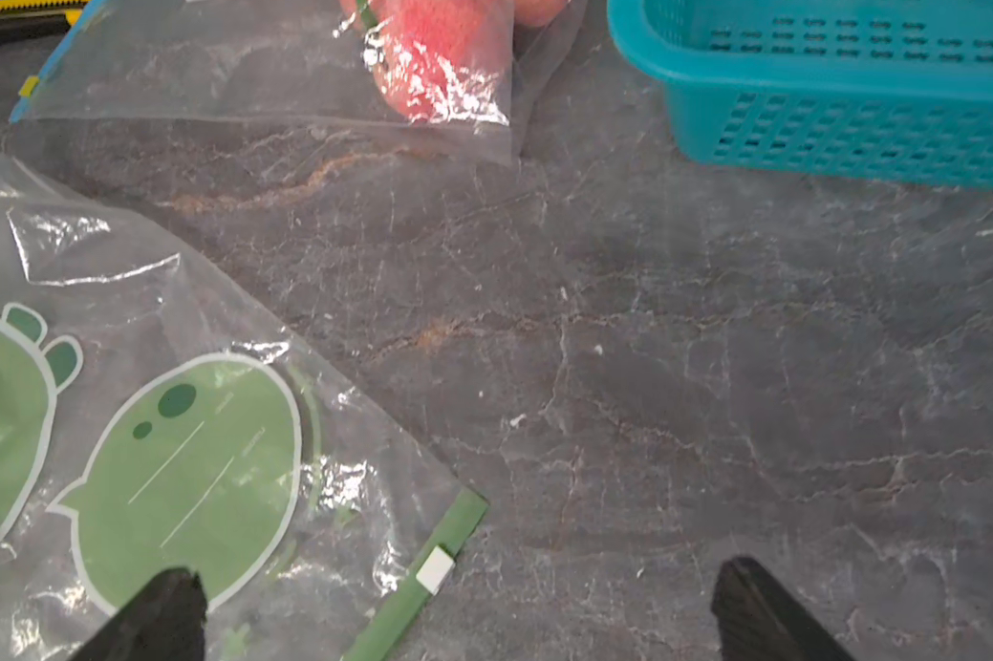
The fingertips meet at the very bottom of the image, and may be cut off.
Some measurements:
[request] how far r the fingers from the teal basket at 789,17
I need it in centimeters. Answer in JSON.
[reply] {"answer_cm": 35.5}
